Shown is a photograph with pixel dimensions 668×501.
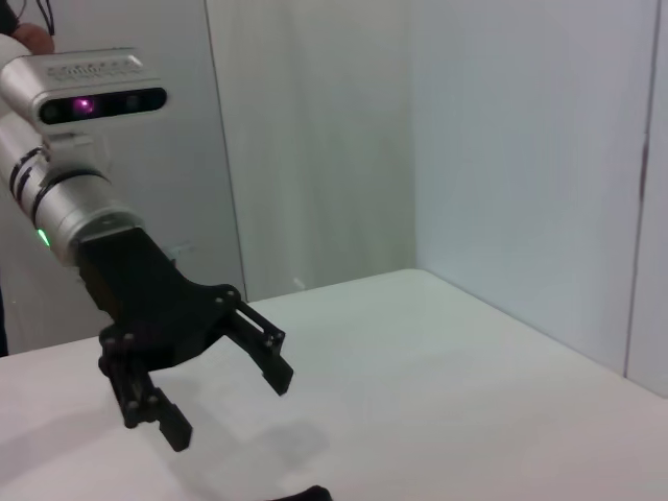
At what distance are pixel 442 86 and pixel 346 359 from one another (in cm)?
36.4

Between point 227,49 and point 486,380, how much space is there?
146.4 centimetres

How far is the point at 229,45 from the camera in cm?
180.1

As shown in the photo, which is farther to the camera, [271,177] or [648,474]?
[271,177]

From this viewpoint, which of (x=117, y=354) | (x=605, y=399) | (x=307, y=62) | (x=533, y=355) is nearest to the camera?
(x=117, y=354)

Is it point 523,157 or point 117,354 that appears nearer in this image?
point 117,354

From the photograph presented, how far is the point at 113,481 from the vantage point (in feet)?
1.652

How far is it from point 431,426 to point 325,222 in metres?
0.960

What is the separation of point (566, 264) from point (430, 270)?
270 millimetres

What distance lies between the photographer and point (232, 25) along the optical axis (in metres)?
1.744

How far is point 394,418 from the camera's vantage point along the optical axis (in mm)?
571

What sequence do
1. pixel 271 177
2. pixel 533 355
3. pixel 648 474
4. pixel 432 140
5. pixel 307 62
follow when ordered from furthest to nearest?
1. pixel 271 177
2. pixel 307 62
3. pixel 432 140
4. pixel 533 355
5. pixel 648 474

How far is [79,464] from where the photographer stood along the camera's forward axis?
52.6 centimetres

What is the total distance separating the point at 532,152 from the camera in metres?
0.670

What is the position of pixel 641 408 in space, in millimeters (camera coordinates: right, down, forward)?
(268, 139, 570)

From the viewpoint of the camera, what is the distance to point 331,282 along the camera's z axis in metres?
1.518

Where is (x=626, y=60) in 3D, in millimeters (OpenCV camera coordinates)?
(243, -164, 543)

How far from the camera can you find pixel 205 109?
6.362ft

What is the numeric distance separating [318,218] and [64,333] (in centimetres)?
97.4

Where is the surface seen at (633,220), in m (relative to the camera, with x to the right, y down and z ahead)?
(0.260, -0.029, 0.568)

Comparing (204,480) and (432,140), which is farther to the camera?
(432,140)

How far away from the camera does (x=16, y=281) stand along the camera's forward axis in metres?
1.876

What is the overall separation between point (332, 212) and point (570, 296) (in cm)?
82.9
